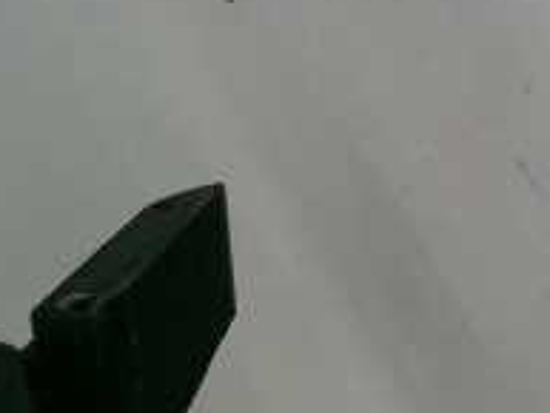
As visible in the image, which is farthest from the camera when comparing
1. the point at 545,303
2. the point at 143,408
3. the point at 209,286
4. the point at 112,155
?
the point at 112,155

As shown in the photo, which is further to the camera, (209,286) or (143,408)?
(209,286)

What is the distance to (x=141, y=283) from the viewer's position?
0.248 ft

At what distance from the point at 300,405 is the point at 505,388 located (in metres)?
0.067

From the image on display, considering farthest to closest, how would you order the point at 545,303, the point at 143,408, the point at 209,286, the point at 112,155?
the point at 112,155 > the point at 545,303 > the point at 209,286 > the point at 143,408

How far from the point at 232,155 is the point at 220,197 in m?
0.112

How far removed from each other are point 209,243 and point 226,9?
139 millimetres

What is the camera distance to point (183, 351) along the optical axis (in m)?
0.086

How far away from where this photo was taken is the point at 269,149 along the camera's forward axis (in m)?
0.210

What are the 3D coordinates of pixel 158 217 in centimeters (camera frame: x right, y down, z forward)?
(-1.6, 0.2, 9.2)

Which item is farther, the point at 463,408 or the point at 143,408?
the point at 463,408

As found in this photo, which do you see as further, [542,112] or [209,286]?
[542,112]

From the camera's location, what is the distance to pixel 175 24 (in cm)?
21.6

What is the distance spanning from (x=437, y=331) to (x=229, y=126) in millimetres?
97

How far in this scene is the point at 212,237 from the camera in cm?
9.7

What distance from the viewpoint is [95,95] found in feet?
0.715

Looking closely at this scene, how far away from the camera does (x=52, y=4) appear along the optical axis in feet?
0.727

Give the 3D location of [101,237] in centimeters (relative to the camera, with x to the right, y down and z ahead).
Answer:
(-5.4, 1.0, 21.5)

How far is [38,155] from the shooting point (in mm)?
219

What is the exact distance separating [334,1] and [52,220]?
0.384 ft

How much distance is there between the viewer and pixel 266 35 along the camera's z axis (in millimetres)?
212

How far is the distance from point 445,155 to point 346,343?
7.1 centimetres

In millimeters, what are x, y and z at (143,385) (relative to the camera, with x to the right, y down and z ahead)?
(-14, 20, 75)
